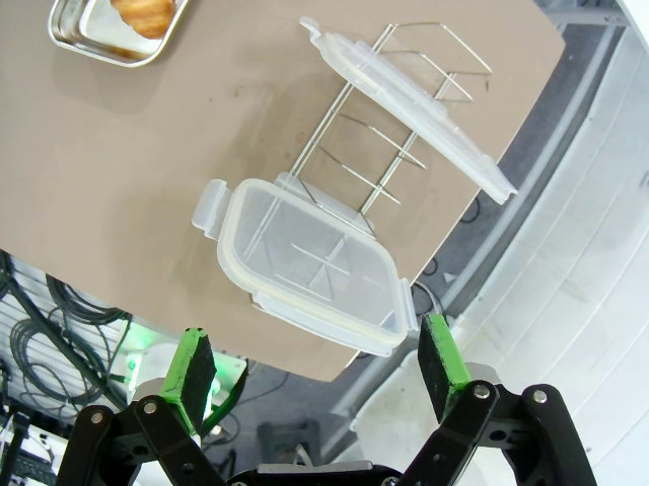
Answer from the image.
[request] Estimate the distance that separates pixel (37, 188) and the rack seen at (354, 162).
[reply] It's about 37.0 cm.
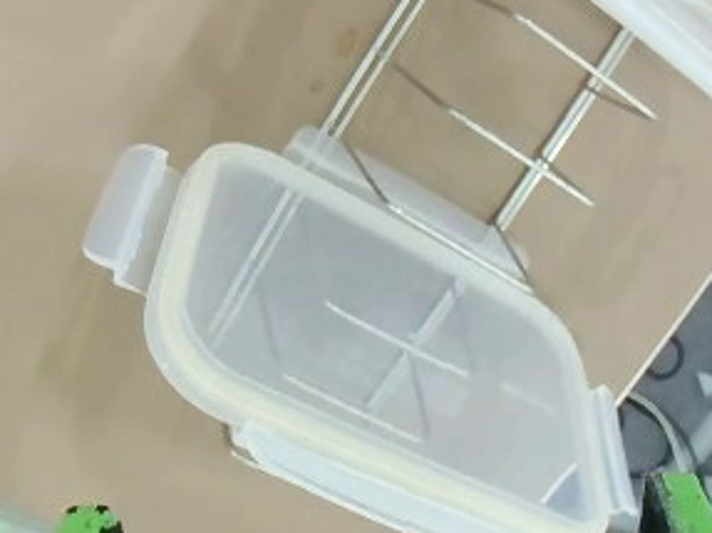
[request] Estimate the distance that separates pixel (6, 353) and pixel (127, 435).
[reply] It's about 7.2 cm.
